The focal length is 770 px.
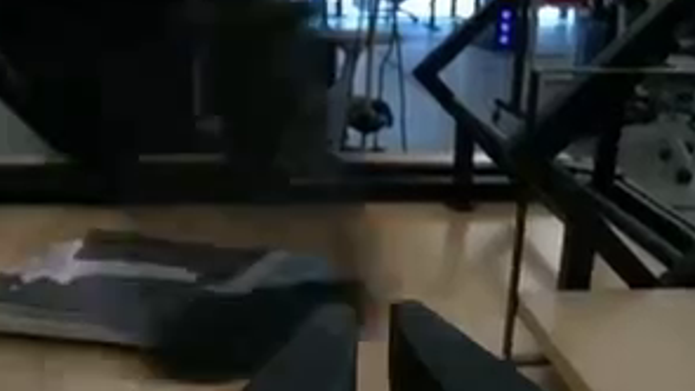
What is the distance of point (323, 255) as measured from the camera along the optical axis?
0.65 meters

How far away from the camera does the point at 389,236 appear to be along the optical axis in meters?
0.70

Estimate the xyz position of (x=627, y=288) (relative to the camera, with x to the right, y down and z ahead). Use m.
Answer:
(0.182, 0.061, 0.512)

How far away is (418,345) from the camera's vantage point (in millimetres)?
89

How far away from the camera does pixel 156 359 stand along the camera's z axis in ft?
1.56

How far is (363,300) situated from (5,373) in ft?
0.83

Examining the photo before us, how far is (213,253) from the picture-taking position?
594 mm

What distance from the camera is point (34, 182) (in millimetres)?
783

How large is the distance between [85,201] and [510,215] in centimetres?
43.3

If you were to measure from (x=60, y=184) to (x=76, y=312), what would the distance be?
13.02 inches

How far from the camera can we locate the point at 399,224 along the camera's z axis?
28.77 inches

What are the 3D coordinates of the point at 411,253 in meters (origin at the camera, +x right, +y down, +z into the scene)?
(0.053, 0.050, 0.665)

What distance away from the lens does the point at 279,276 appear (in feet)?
1.85

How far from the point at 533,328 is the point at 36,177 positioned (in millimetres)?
571

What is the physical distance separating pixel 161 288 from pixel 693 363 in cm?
33.0

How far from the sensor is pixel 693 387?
1.237 feet

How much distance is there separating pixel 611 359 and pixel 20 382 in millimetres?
335

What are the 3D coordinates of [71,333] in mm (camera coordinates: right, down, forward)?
(-180, 90, 484)

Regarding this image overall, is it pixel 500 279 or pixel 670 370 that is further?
pixel 500 279
